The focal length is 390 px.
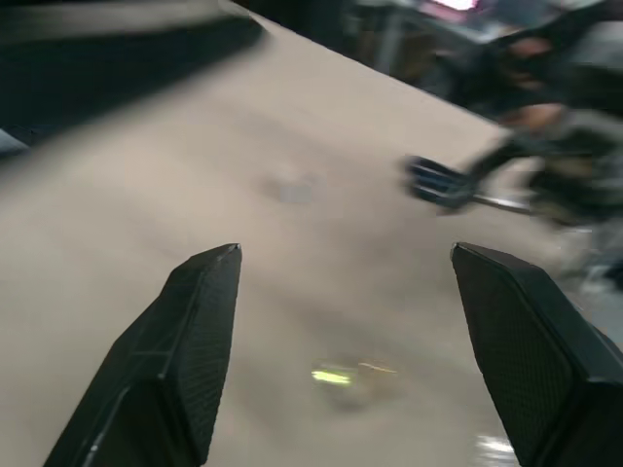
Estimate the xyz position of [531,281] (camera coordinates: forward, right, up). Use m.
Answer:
(0.071, 0.041, -0.009)

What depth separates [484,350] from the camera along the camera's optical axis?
0.273 feet

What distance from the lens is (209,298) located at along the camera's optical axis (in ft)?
0.243

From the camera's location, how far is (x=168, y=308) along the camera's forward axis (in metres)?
0.067

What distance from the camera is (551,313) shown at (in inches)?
2.53

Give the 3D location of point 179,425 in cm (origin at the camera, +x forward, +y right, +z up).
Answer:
(6.0, -2.1, -3.0)

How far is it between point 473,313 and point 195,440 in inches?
2.58

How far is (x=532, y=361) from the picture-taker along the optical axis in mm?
65

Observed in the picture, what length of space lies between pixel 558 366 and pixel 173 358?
5.9 cm

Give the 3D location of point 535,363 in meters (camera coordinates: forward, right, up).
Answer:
(0.064, 0.037, -0.022)

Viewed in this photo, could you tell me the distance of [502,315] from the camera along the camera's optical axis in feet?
0.244

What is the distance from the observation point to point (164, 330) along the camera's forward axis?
63mm

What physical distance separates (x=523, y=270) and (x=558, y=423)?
0.089ft

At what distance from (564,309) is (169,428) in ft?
0.222

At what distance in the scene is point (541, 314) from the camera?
0.064 metres

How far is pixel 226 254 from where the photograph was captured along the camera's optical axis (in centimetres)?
9.0
